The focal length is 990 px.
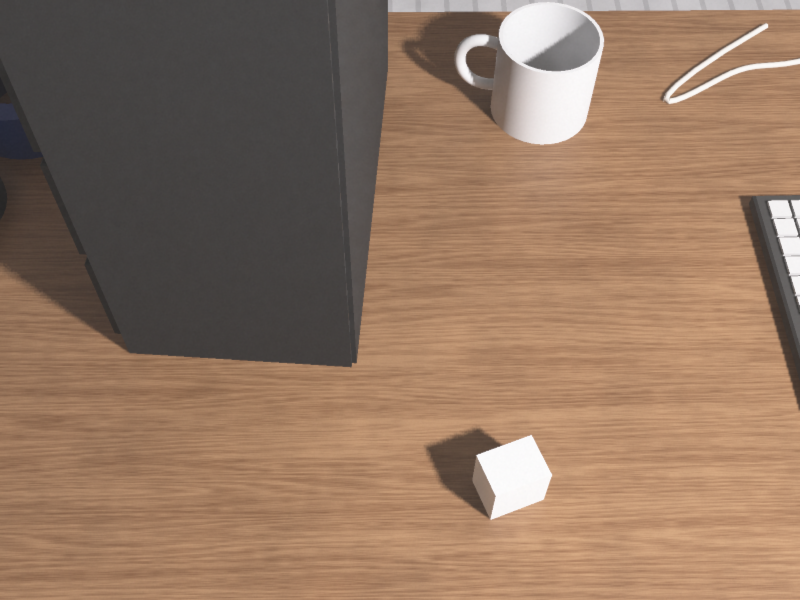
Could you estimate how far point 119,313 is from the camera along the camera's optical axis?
27.58 inches

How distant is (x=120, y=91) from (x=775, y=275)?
0.522 m

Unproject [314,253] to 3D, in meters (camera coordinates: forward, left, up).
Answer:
(0.624, 0.054, 0.029)

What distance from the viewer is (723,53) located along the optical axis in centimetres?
92.9

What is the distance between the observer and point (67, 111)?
53.0 cm

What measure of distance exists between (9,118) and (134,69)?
0.368 meters

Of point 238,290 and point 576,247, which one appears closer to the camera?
point 238,290

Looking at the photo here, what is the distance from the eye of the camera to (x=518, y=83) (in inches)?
32.31

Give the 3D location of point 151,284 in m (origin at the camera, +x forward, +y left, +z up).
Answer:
(0.666, 0.168, 0.010)

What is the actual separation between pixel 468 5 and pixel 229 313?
1.366 m

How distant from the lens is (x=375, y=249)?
803 millimetres

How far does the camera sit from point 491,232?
0.814 metres

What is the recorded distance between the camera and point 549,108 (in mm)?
831

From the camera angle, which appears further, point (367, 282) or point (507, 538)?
point (367, 282)

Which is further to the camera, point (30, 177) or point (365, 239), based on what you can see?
point (30, 177)

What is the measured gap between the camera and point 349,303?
676 millimetres

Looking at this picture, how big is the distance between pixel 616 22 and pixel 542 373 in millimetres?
403
